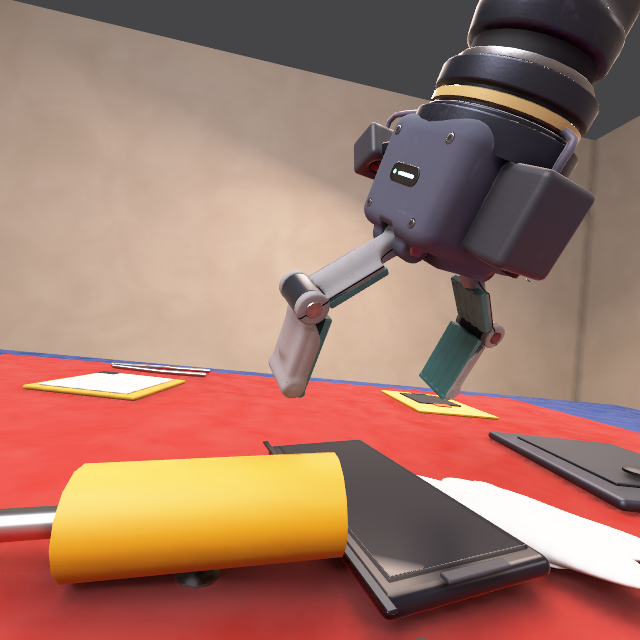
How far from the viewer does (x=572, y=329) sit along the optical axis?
2699 millimetres

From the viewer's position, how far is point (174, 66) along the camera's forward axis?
223.7 cm

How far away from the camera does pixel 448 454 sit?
1.038 feet

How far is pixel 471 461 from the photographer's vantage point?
303 mm

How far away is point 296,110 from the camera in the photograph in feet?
7.766

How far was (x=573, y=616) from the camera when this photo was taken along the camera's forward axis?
130 millimetres

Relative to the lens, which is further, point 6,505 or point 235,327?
point 235,327

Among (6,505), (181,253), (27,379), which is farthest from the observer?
(181,253)

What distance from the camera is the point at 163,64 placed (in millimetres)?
2225

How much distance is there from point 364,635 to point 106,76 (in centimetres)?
287.1

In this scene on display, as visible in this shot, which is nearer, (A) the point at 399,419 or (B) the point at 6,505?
(B) the point at 6,505

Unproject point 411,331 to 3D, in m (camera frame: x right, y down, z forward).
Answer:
(0.620, 0.078, 2.470)

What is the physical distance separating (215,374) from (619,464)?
57.3cm

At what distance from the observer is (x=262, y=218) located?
90.90 inches

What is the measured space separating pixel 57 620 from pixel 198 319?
7.290 ft

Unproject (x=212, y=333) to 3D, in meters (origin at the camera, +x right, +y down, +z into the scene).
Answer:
(-0.659, 0.083, 2.235)

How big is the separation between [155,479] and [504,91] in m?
0.180

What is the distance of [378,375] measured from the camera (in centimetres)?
241.9

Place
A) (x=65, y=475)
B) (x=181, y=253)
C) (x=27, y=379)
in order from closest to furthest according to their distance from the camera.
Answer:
(x=65, y=475) → (x=27, y=379) → (x=181, y=253)

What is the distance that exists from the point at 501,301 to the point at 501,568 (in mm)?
2769

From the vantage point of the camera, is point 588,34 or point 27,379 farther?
point 27,379

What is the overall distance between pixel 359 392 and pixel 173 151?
7.159 feet

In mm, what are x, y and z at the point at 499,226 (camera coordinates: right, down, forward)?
(65, -34, 133)
